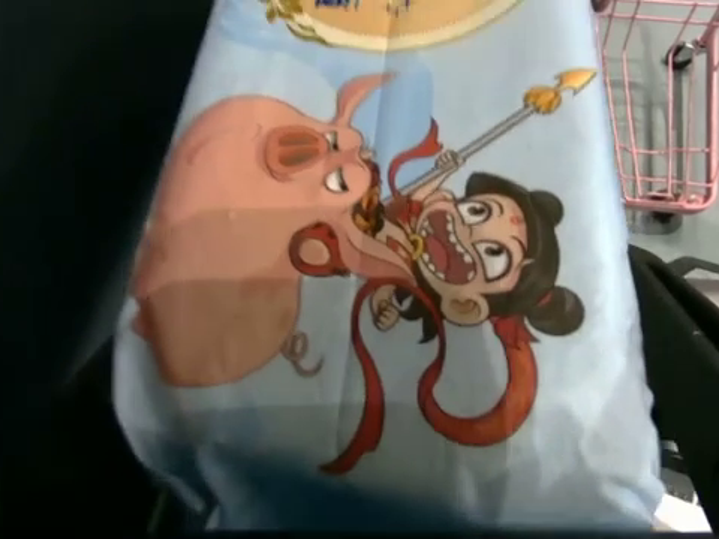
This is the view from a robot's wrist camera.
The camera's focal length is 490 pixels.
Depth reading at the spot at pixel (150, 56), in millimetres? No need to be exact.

242mm.

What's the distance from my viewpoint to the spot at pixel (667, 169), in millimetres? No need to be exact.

1158mm.

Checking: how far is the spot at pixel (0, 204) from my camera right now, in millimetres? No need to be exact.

213mm.

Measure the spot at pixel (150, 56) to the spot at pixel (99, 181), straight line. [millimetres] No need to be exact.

68mm.

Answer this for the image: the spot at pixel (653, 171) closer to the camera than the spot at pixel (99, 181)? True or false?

False.

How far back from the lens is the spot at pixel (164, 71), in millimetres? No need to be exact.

239mm.

